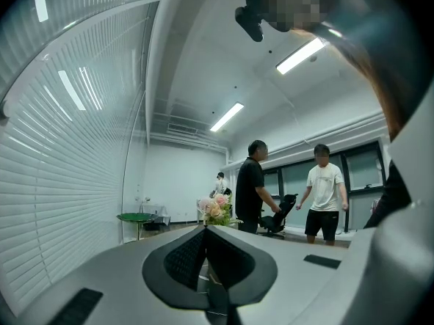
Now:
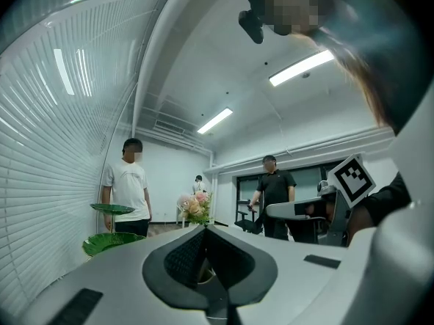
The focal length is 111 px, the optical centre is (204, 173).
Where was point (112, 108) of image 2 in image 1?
[125, 119]
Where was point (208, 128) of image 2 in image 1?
[220, 125]
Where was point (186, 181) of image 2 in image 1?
[205, 179]
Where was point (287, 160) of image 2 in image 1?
[305, 150]
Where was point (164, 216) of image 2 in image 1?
[185, 215]
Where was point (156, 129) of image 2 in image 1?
[169, 132]
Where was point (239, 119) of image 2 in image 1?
[251, 113]
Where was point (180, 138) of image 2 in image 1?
[194, 138]
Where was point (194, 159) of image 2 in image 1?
[211, 157]
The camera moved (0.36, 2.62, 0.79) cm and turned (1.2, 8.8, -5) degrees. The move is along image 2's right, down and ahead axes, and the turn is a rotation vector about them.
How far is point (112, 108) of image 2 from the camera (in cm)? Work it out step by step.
Match in image 1: (125, 119)
Lens distortion: too large to triangulate
Estimated depth ≈ 69.2 cm
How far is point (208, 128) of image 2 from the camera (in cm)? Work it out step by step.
Match in image 1: (220, 125)
Lens distortion: small
Corrected for the turn = (220, 125) rotated by (-1.2, -8.8, 5) degrees = (207, 129)
Parallax in x = 207 − 208 = -1 px, too small to triangulate
Estimated depth ≈ 281.7 cm
